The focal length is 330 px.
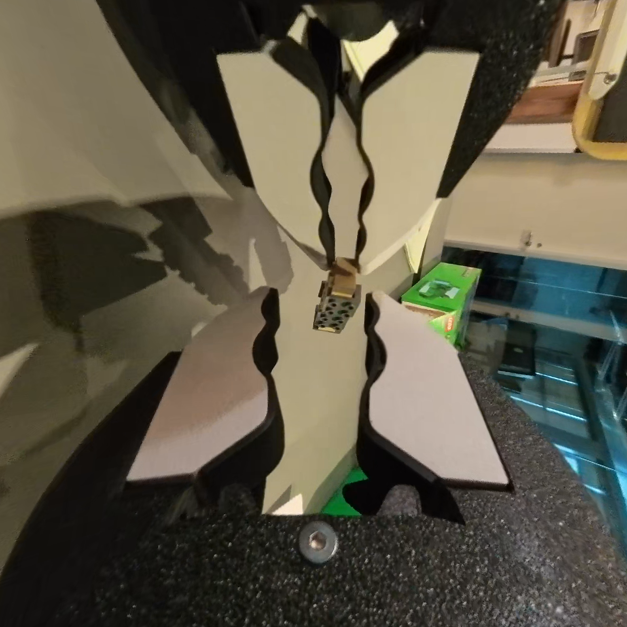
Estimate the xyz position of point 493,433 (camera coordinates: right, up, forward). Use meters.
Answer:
(0.039, -0.026, 0.069)

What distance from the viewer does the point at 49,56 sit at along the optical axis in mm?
93

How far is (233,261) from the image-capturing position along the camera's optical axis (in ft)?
0.56

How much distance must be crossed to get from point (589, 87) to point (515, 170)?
3.54m

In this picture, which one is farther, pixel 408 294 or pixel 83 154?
pixel 408 294

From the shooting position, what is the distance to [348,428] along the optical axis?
15.51 inches

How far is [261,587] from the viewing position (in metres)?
0.04

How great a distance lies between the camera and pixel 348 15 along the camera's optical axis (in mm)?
92

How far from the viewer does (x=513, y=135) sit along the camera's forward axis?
3113 millimetres

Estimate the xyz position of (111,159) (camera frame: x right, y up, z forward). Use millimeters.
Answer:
(-68, 52, 111)

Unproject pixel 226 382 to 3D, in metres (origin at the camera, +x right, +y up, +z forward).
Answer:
(-0.022, -0.018, 0.083)

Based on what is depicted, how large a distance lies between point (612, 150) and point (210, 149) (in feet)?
1.56

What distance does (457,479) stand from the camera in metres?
0.06

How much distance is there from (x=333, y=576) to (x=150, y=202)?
0.426 ft

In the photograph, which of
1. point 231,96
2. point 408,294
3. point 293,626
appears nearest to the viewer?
point 293,626

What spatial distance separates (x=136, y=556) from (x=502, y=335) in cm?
448.8

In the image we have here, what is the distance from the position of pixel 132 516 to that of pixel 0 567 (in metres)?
0.10

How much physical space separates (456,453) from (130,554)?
0.194 feet

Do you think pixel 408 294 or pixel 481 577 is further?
pixel 408 294

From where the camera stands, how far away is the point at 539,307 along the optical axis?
350.0 centimetres

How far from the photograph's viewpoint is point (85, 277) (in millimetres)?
113

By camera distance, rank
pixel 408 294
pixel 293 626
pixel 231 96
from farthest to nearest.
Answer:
pixel 408 294 > pixel 231 96 > pixel 293 626

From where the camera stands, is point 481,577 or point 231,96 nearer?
point 481,577
